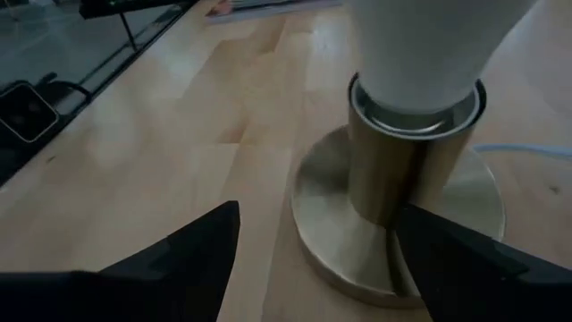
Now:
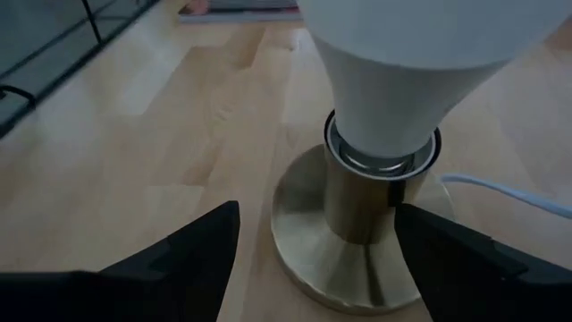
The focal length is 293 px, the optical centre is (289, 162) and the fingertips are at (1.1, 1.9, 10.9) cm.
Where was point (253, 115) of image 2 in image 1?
[279, 88]
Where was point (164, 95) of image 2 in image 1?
[197, 81]
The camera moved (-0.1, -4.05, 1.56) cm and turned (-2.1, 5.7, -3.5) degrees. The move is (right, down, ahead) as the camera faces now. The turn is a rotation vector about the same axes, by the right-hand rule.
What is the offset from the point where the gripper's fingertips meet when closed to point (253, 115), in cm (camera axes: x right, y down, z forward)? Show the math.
In image 1: (279, 88)
Lens distortion: small
Corrected for the turn = (279, 88) rotated by (2.1, -5.7, 3.5) degrees = (254, 74)
Disparity in y = 74 - 115 = -41 px
Pixels from centre = 74 - 162 = -88 px
Depth = (focal length * move down - pixels from centre * move ahead) / disparity = (293 * (-4.05) - (-88) * 1.56) / (-41) = (-1186.65 - (-137.28)) / (-41) = -1049.37 / (-41) = 25.6 cm
Right of the camera = (x - centre x) * depth / focal length = (253 - 289) * 25.6 / 293 = -3.1 cm
Down from the camera = (y - centre y) * depth / focal length = (115 - 162) * 25.6 / 293 = -4.1 cm
Offset = (right, down, depth) - fingertips = (-3.1, -4.1, 25.6) - (1.1, 1.9, 10.9) = (-4.2, -6.0, 14.7) cm
Between the fingers? no
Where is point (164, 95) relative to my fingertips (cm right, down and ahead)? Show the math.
In image 1: (197, 81)
Lens distortion: small
Corrected for the turn = (197, 81) rotated by (2.1, -5.7, 3.5) degrees = (168, 59)
Disparity in y = 59 - 95 = -36 px
Pixels from centre = 59 - 162 = -103 px
Depth = (focal length * move down - pixels from centre * move ahead) / disparity = (293 * (-4.05) - (-103) * 1.56) / (-36) = (-1186.65 - (-160.68)) / (-36) = -1025.97 / (-36) = 28.5 cm
Right of the camera = (x - centre x) * depth / focal length = (164 - 289) * 28.5 / 293 = -12.2 cm
Down from the camera = (y - centre y) * depth / focal length = (95 - 162) * 28.5 / 293 = -6.5 cm
Offset = (right, down, depth) - fingertips = (-12.2, -6.5, 28.5) - (1.1, 1.9, 10.9) = (-13.3, -8.4, 17.6) cm
Between the fingers? no
